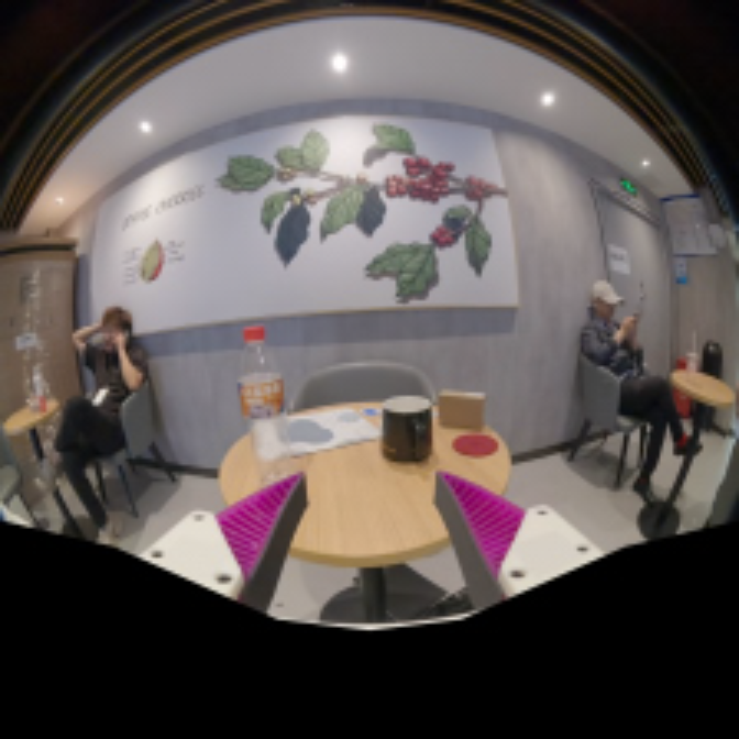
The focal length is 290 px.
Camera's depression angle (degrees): 13°
